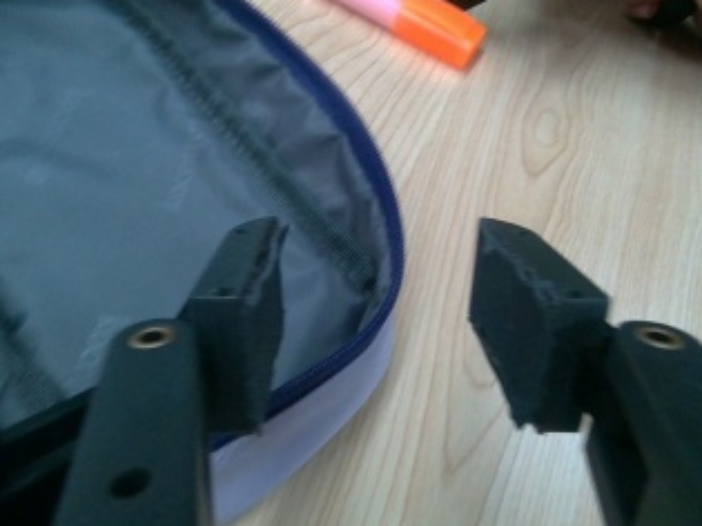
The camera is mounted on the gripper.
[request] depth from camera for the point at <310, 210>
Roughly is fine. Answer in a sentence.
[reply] The image puts the point at <310, 210> at a depth of 17 centimetres.
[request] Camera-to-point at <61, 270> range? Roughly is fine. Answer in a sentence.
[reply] The distance from the camera to the point at <61, 270> is 15 centimetres.
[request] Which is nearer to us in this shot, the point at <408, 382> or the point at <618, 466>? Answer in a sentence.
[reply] Comparing how far the point at <408, 382> and the point at <618, 466> are from the camera, the nearer is the point at <618, 466>.
